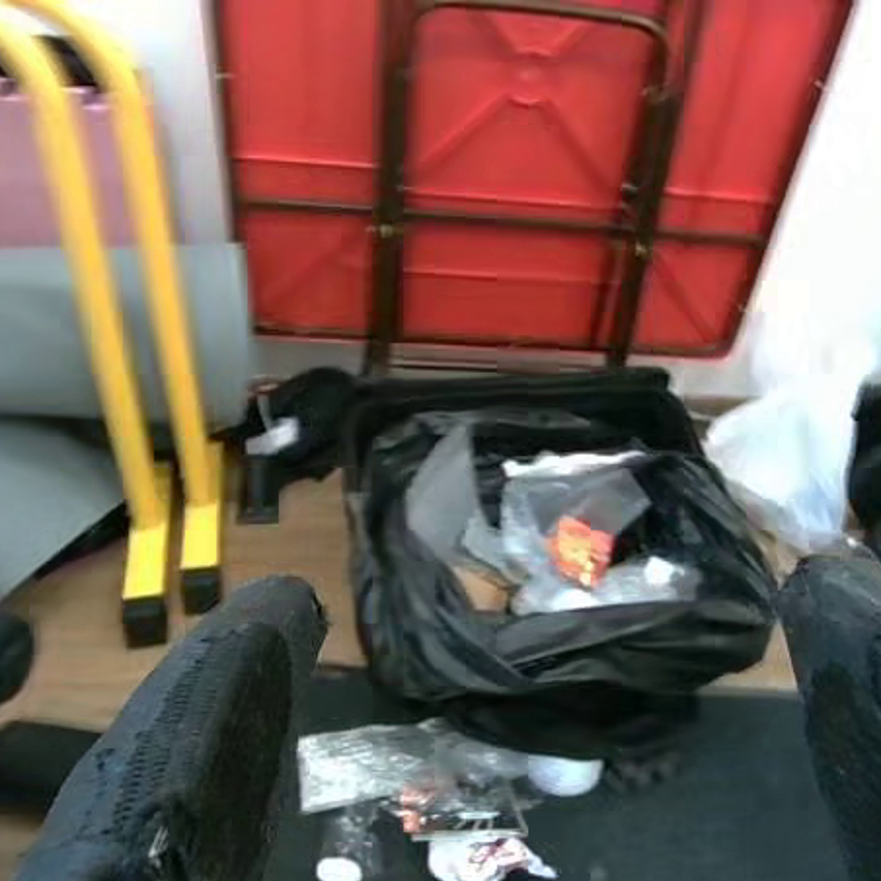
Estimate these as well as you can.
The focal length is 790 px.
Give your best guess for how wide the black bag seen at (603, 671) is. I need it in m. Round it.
Approximately 0.47 metres
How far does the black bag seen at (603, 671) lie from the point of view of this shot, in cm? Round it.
Approximately 81 centimetres
